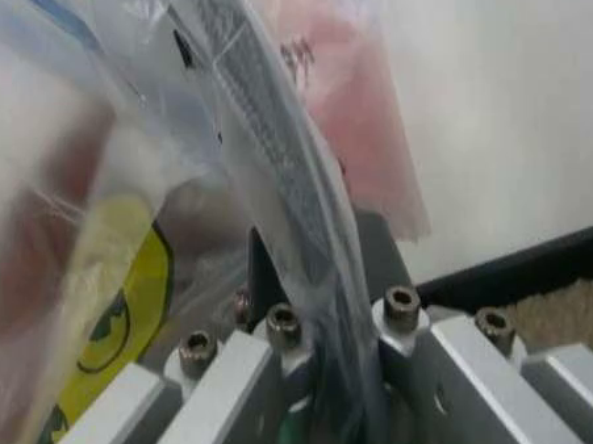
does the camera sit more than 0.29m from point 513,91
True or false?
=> True.
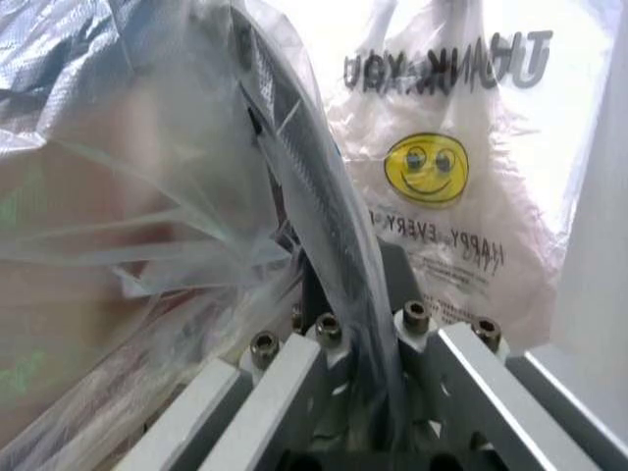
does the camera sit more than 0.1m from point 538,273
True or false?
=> True.
